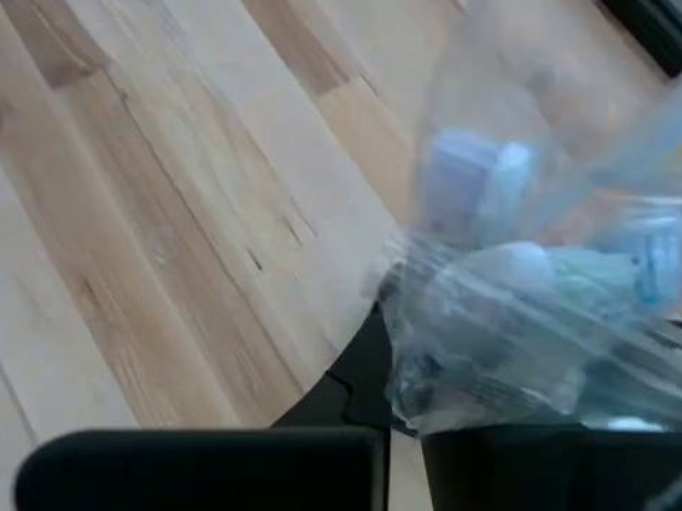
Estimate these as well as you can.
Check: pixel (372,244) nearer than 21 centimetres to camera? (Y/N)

N

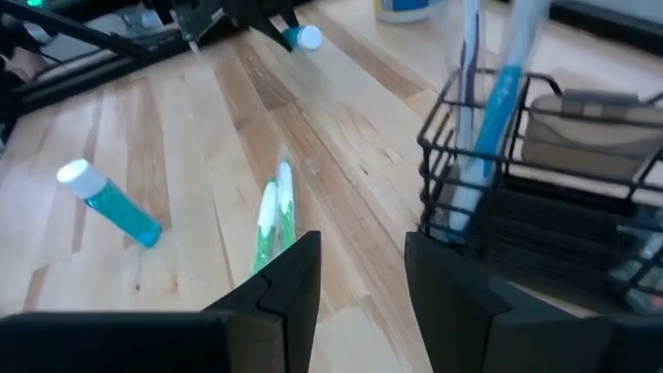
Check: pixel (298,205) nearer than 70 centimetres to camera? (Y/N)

Y

